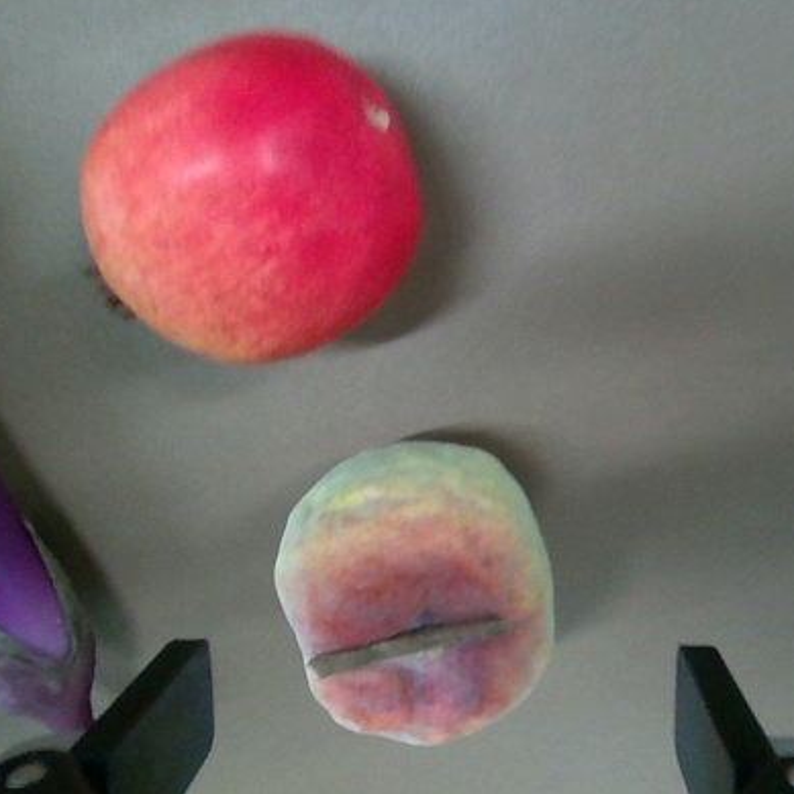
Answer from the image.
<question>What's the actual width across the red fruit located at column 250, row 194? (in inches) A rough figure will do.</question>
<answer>3 inches</answer>
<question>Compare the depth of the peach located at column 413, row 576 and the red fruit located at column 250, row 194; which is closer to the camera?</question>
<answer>the red fruit</answer>
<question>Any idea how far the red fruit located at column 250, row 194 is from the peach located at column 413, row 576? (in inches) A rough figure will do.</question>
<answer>4 inches</answer>
